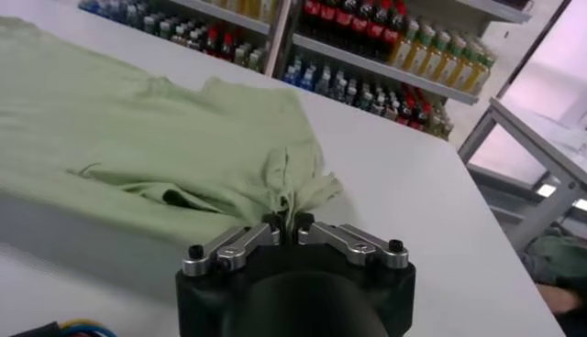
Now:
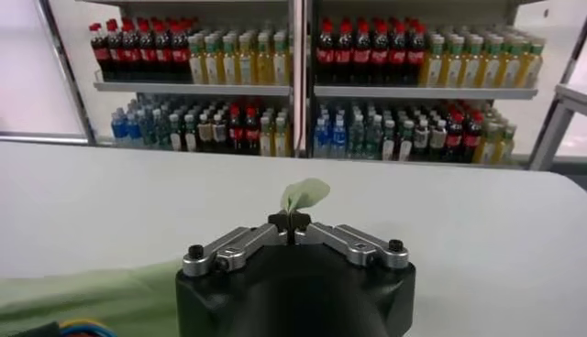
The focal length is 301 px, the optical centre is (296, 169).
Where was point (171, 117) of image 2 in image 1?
[145, 19]
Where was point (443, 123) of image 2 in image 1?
[397, 104]
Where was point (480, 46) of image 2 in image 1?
[446, 44]
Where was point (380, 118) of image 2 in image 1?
[345, 83]
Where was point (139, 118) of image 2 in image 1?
[112, 9]
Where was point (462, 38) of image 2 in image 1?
[434, 32]
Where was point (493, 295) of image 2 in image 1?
[357, 183]
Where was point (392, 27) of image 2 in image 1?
[378, 1]
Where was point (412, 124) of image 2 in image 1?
[371, 97]
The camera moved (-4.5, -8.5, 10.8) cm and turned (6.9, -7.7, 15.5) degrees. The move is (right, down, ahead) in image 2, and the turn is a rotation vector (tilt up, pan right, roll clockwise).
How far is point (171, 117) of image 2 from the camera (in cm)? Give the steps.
In image 1: (145, 19)
Lens distortion: small
Corrected for the turn = (145, 19) rotated by (-6.9, 7.7, -15.5) degrees = (171, 104)
Disparity in y = 104 − 117 = -13 px
Pixels from centre = 104 − 169 = -65 px
Depth = (focal length × move down − pixels from centre × move ahead) / disparity = (301 × (-8.5) − (-65) × 10.8) / (-13) = (-2558.5 − (-702)) / (-13) = -1856.5 / (-13) = 142.8 cm
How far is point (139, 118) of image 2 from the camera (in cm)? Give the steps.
In image 1: (112, 9)
Lens distortion: small
Corrected for the turn = (112, 9) rotated by (-6.9, 7.7, -15.5) degrees = (143, 105)
Disparity in y = 105 − 118 = -13 px
Pixels from centre = 105 − 169 = -64 px
Depth = (focal length × move down − pixels from centre × move ahead) / disparity = (301 × (-8.5) − (-64) × 10.8) / (-13) = (-2558.5 − (-691.2)) / (-13) = -1867.3 / (-13) = 143.6 cm
